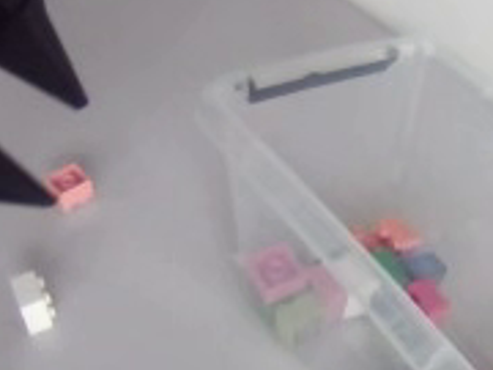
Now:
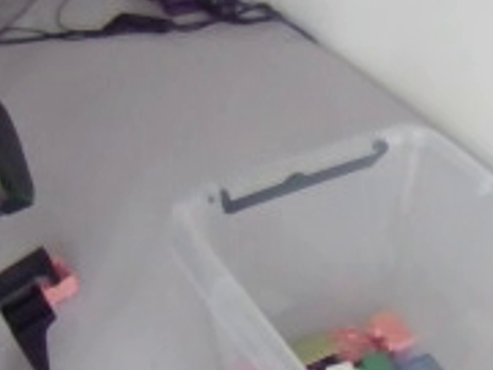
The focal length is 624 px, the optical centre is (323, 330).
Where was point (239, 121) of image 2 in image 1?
[246, 51]
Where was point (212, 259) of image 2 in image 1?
[241, 128]
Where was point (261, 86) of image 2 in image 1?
[267, 21]
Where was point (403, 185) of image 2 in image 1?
[411, 95]
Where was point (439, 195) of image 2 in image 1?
[446, 100]
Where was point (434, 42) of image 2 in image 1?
out of view
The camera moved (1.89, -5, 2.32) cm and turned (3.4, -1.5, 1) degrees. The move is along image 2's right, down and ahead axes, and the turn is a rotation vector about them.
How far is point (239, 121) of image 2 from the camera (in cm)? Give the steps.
Match in image 1: (246, 51)
Lens distortion: too large to triangulate
Depth ≈ 69.6 cm
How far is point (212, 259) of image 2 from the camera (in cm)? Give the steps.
Match in image 1: (241, 128)
Lens distortion: too large to triangulate
Depth ≈ 29.6 cm
